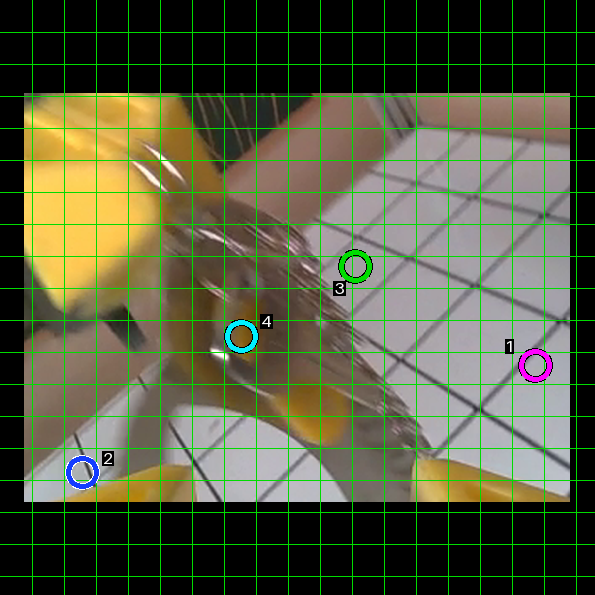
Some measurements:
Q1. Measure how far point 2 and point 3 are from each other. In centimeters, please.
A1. 38.0 centimeters

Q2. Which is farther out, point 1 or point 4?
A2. Point 1

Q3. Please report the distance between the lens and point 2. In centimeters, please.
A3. 74.3 centimeters

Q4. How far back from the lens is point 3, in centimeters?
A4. 74.4 centimeters

